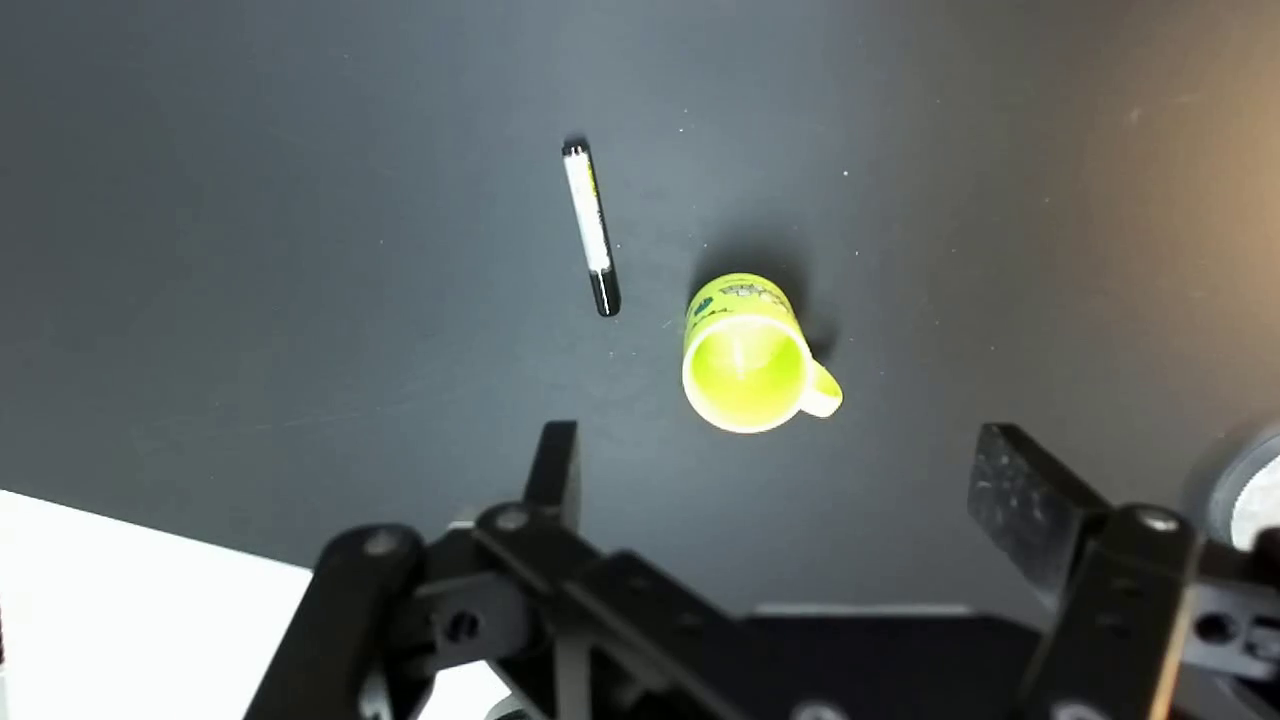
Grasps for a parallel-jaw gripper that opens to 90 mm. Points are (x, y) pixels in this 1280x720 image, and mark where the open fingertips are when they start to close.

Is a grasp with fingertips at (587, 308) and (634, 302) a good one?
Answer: No

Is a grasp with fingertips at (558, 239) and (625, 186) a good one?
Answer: Yes

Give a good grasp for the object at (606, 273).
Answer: [[570, 237], [620, 229]]

